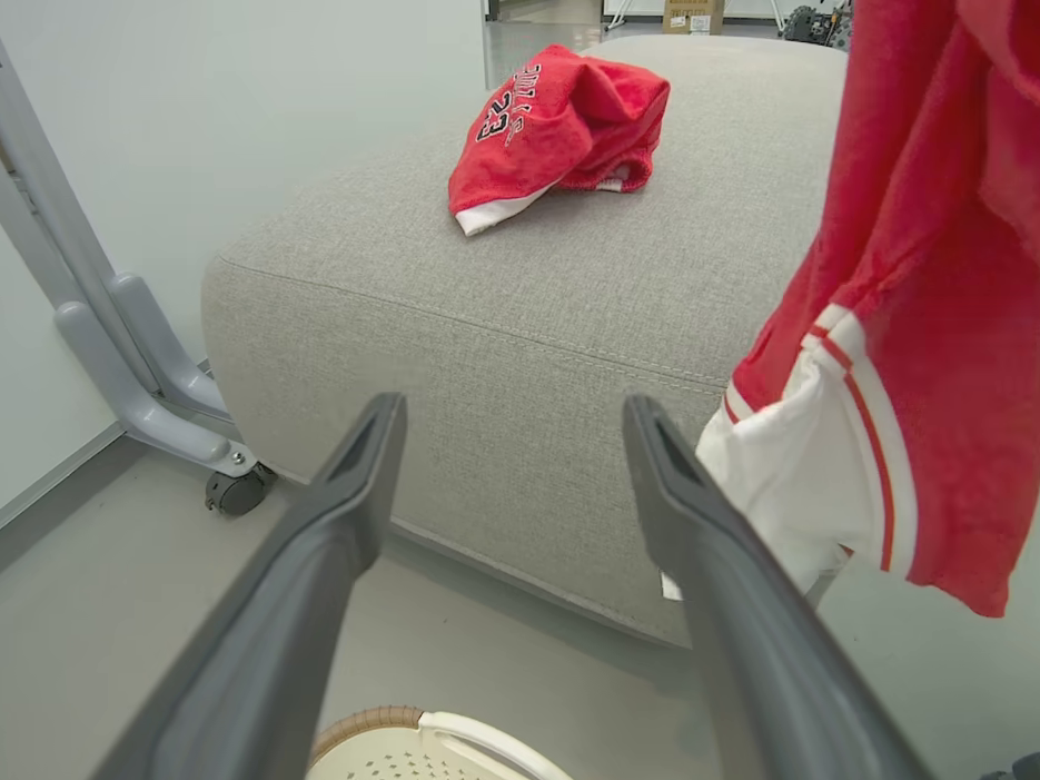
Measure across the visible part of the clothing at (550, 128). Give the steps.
Real span ≈ 14.7 cm
Opposite edges: (463, 152), (666, 98)
Span in pixels = √((666 − 463)² + (152 − 98)²) = 210 px
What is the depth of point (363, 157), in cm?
53.6
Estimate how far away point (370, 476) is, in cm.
8.4
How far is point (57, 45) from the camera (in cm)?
51.4
